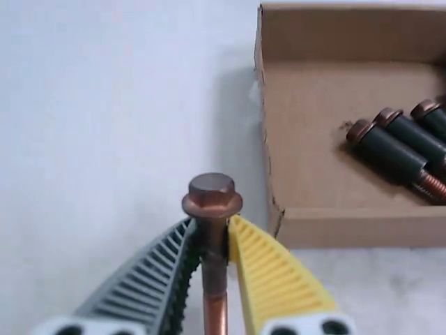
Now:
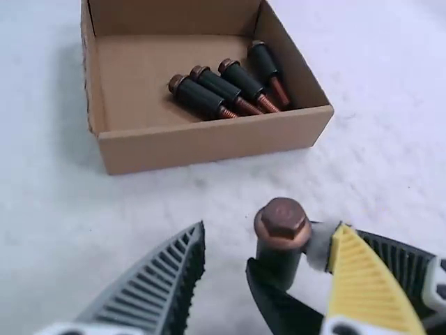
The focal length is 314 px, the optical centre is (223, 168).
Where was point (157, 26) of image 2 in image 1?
[331, 51]
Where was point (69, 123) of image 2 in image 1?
[229, 167]
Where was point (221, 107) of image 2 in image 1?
[423, 172]
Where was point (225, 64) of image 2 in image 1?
[424, 108]
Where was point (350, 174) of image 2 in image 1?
out of view
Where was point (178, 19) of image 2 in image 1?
[359, 43]
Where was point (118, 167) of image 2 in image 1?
[287, 240]
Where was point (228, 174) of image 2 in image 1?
[425, 267]
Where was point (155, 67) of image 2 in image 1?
[326, 103]
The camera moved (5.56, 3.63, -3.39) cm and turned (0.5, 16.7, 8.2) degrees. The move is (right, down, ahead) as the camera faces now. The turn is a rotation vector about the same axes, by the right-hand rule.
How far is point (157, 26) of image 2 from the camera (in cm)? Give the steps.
Match in image 1: (331, 51)
Lens distortion: small
With the camera's turn undone = (331, 51) rotated by (-0.5, -16.7, -8.2) degrees = (219, 52)
Parallax in x = 219 − 157 = 62 px
Pixels from centre = 219 − 223 = -4 px
Depth = (focal length × move right − pixels from centre × move ahead) / parallax = (314 × 5.56 − (-4) × (-3.39)) / 62 = (1745.84 − 13.56) / 62 = 1732.28 / 62 = 27.9 cm
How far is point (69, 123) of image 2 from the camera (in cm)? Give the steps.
Match in image 1: (229, 167)
Lens distortion: small
With the camera's turn undone = (229, 167) rotated by (-0.5, -16.7, -8.2) degrees = (136, 176)
Parallax in x = 136 − 69 = 67 px
Pixels from centre = 136 − 223 = -87 px
Depth = (focal length × move right − pixels from centre × move ahead) / parallax = (314 × 5.56 − (-87) × (-3.39)) / 67 = (1745.84 − 294.93) / 67 = 1450.91 / 67 = 21.7 cm
